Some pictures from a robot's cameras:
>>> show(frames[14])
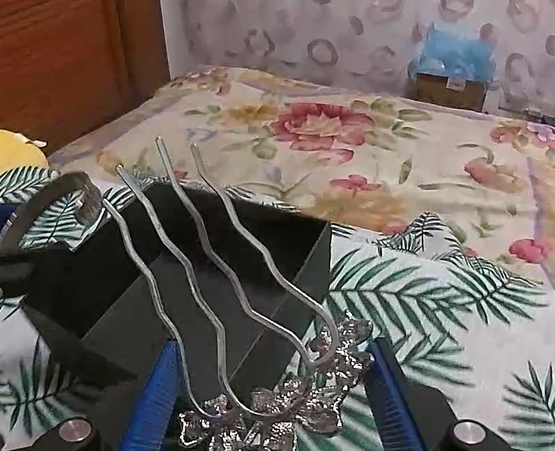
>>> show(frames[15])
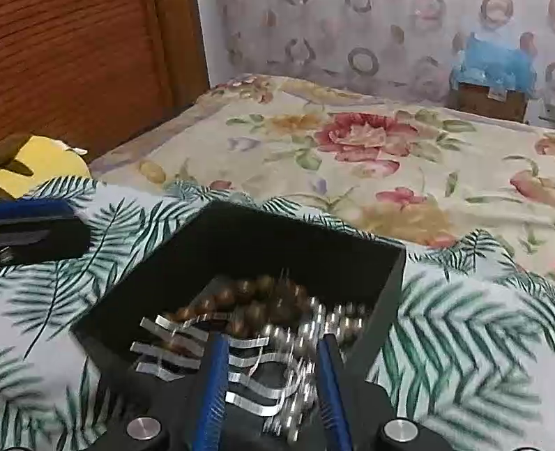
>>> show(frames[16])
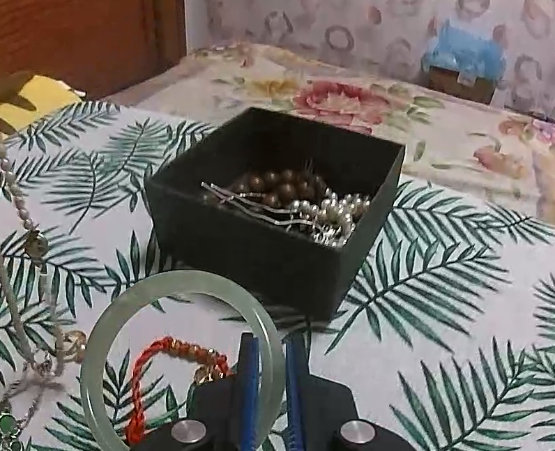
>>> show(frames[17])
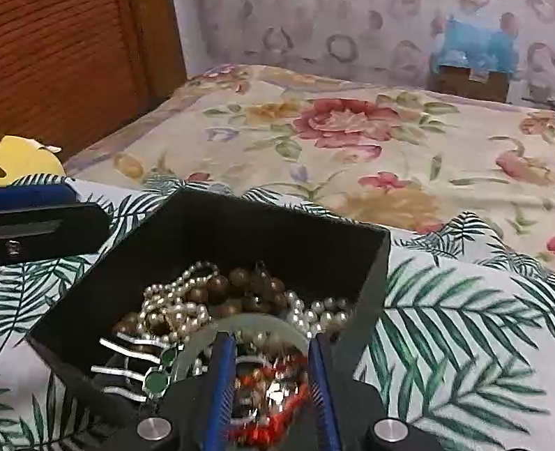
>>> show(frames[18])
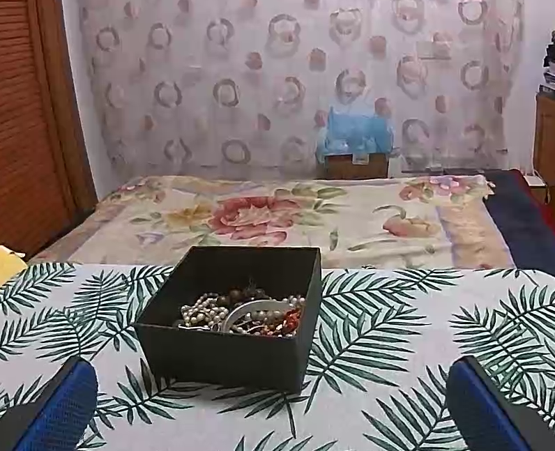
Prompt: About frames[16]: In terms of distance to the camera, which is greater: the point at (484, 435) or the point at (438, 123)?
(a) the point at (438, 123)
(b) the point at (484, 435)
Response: (a)

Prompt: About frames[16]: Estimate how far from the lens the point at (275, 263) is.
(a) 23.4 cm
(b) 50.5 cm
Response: (a)

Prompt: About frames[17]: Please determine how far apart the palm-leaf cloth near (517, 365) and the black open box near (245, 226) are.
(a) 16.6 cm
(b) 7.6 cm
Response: (a)

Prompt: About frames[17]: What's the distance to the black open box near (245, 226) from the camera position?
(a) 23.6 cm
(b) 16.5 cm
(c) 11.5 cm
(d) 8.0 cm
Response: (a)

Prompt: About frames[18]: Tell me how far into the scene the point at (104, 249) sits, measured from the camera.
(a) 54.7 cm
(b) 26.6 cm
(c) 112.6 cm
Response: (c)

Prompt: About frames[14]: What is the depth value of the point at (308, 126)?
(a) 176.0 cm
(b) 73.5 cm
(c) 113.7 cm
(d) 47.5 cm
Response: (c)

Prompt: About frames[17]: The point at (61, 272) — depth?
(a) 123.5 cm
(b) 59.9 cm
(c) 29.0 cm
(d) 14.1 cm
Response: (c)

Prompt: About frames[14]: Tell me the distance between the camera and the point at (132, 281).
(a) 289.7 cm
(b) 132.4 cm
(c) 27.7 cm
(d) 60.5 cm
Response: (c)

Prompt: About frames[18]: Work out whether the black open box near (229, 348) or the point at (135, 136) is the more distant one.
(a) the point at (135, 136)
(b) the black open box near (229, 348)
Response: (a)

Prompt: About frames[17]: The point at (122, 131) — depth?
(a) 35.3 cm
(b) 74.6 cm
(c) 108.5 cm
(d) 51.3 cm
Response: (c)

